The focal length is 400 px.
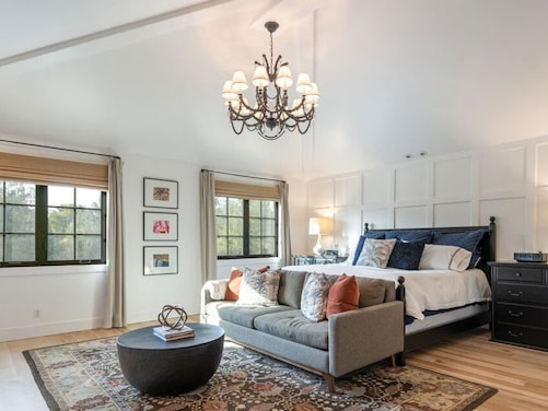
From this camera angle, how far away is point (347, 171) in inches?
255

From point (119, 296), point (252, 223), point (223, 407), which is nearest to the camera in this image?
point (223, 407)

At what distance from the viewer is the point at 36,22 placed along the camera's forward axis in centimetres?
273

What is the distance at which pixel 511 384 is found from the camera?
3.04 meters

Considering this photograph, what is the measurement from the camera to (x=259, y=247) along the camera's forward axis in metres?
6.63

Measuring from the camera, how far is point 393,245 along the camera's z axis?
499 cm

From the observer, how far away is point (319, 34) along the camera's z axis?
13.1ft

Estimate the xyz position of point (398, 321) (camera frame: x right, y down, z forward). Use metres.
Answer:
(1.07, 1.00, 3.38)

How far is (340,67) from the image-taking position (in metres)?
4.35

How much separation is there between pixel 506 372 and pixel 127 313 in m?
4.19

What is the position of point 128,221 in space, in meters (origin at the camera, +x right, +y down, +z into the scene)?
(-1.90, 0.21, 5.14)

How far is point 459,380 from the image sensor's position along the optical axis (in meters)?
3.09

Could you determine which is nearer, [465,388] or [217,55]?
[465,388]

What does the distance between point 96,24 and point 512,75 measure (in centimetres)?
368

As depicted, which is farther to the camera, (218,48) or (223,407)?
(218,48)

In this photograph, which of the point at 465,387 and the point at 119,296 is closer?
the point at 465,387

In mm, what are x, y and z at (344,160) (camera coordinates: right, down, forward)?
(1085, -703, 6150)

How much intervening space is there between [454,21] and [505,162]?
6.75ft

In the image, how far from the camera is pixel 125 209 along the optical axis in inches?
202

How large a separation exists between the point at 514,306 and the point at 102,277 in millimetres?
4736

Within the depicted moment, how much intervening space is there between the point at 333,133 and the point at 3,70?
380cm

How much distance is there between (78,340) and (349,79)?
4161mm

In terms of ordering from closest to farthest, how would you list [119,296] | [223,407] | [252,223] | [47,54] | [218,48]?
[223,407]
[47,54]
[218,48]
[119,296]
[252,223]
